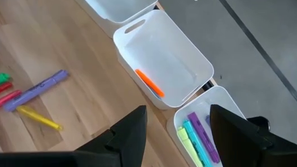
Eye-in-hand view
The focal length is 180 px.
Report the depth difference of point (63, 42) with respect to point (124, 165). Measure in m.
0.355 m

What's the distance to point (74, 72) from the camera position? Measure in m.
0.404 m

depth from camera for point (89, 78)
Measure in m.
0.407 m

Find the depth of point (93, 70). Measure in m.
0.414 m

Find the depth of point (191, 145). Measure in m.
0.384 m

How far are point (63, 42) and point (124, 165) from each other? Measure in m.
0.416 m

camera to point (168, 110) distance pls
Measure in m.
0.419 m

